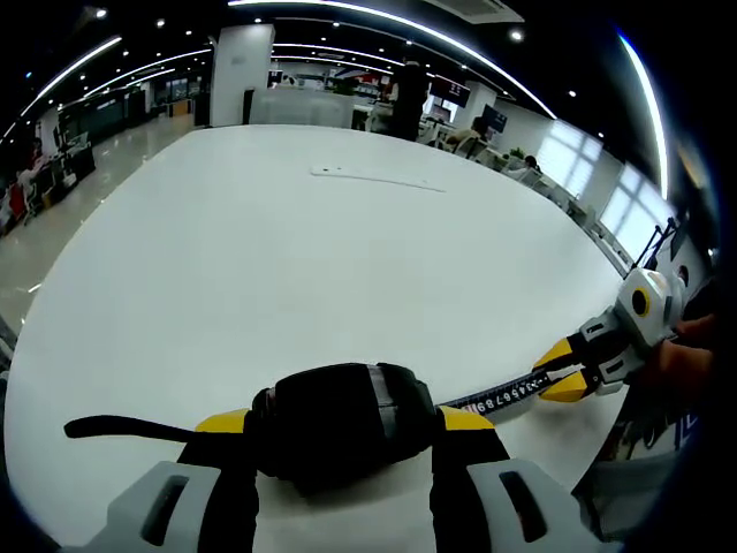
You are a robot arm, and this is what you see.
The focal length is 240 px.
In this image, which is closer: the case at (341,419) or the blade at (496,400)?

the case

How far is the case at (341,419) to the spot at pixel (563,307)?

17.2in

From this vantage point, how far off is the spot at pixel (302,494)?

4.2in

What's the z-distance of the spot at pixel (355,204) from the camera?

13.9in

